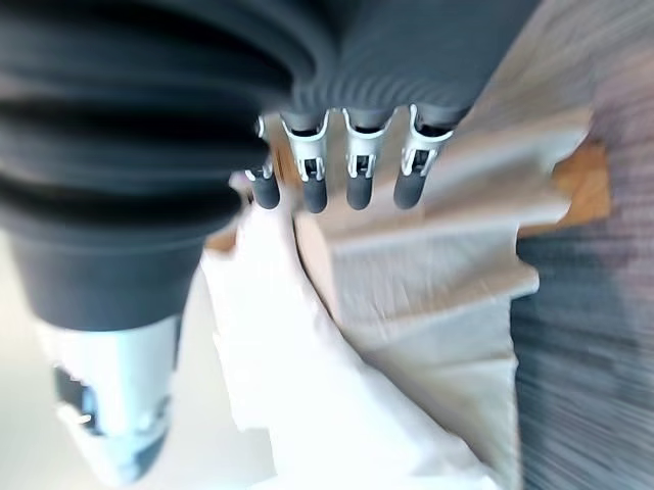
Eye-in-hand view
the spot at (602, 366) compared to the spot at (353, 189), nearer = spot at (353, 189)
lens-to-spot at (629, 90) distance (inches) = 19.7
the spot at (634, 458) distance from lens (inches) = 22.8
